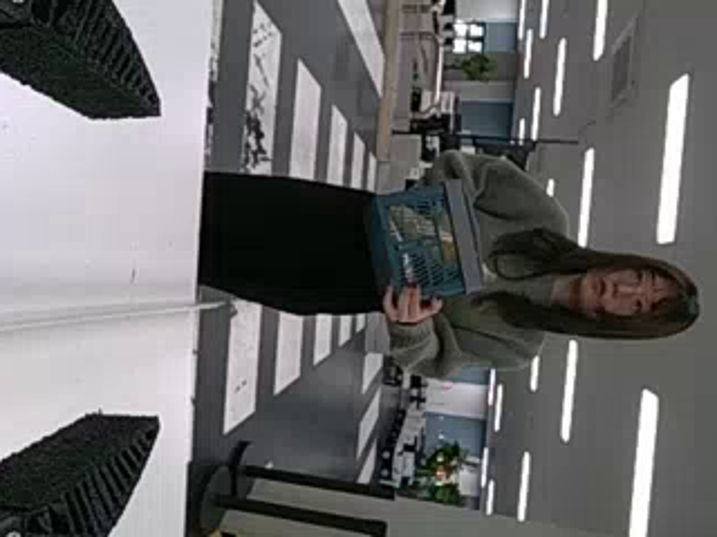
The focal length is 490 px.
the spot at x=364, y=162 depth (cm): 557.7
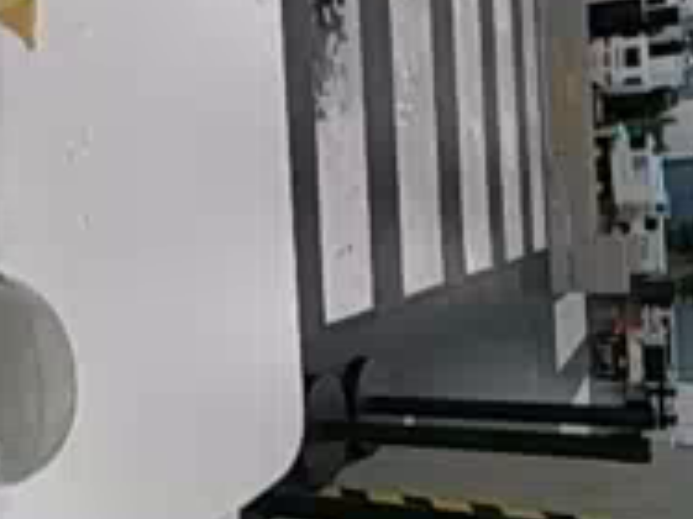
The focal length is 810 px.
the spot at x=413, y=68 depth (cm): 330.6
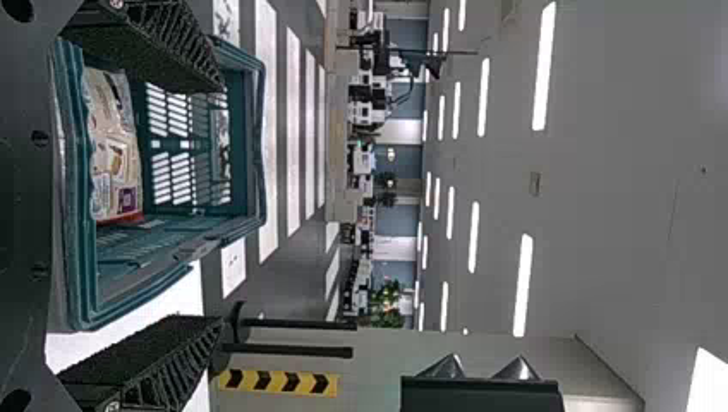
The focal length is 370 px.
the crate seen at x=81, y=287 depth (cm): 19.6
